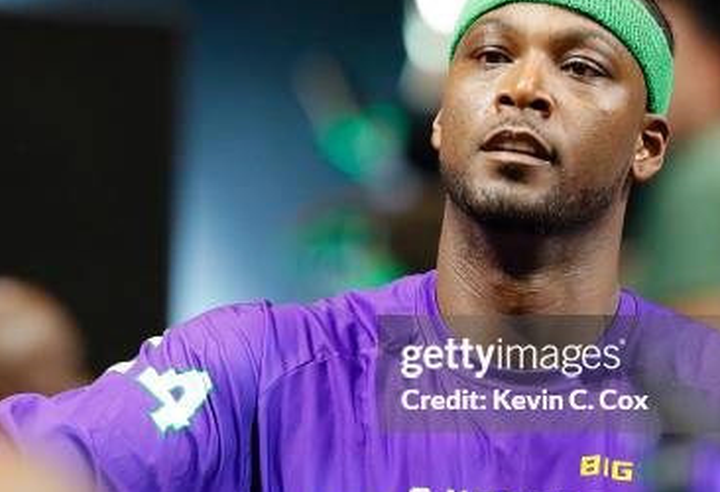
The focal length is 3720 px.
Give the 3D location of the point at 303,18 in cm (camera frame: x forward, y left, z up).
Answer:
(1365, 21, 84)

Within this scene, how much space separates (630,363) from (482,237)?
34 centimetres

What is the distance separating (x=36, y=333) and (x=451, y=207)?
2.01m

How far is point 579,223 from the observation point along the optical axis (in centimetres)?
646

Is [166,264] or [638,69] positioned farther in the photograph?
[166,264]

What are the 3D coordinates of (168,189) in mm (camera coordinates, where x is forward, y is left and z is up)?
(9444, 488, 143)

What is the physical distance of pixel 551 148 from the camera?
6327mm

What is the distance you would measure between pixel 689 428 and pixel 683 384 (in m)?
1.27

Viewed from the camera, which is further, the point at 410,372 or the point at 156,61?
the point at 156,61

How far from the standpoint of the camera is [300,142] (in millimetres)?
13460

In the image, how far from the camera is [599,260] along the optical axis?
6.57 meters

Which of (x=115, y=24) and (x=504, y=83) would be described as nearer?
(x=504, y=83)

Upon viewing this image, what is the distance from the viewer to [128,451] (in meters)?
5.99

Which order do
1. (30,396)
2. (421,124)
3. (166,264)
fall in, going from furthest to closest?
(421,124) → (166,264) → (30,396)

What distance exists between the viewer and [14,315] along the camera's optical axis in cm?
846

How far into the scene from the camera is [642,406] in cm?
632

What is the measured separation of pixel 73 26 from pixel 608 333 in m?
3.19

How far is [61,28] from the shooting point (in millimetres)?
9404

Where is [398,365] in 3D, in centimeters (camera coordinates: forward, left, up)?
(638, -7, -20)

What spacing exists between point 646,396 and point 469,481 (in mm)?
374

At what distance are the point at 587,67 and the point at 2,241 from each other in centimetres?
315

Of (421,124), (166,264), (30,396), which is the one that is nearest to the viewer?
(30,396)

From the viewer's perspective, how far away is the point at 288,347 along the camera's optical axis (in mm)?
6380
